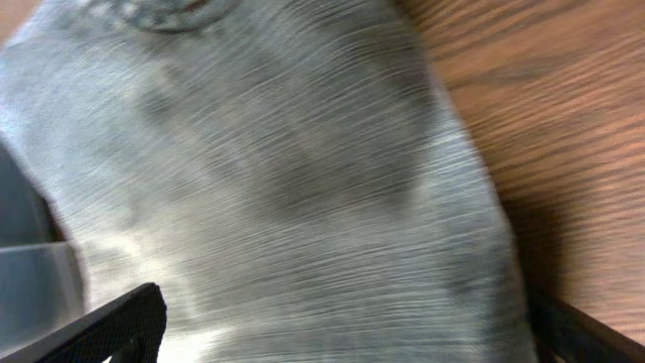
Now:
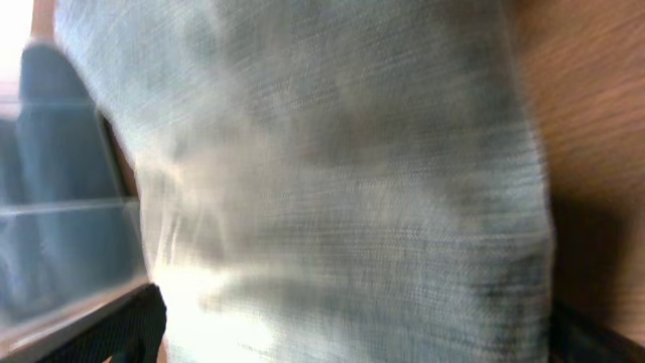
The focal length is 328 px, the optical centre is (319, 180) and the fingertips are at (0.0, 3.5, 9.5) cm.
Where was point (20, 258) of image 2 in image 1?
out of view
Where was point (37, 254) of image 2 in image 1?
out of view
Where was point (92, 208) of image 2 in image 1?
[9, 252]
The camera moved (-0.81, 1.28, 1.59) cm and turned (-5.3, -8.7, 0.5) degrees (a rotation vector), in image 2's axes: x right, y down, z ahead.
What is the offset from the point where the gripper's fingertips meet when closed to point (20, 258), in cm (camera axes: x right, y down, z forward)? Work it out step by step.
Same point in image 1: out of view, so can't triangulate
Estimated depth ≈ 24.1 cm
Right of the camera ≈ -22.2 cm
Down from the camera ≈ 5.8 cm
Offset = (right, down, depth) - fingertips = (-22.2, 5.8, 24.1) - (0.0, 3.5, 9.5) = (-22.2, 2.3, 14.6) cm
Between the fingers? no
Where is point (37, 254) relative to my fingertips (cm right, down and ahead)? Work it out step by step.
Same point in image 1: out of view, so can't triangulate
Estimated depth ≈ 24.6 cm
Right of the camera ≈ -21.4 cm
Down from the camera ≈ 5.6 cm
Offset = (right, down, depth) - fingertips = (-21.4, 5.6, 24.6) - (0.0, 3.5, 9.5) = (-21.4, 2.1, 15.1) cm
Between the fingers? no
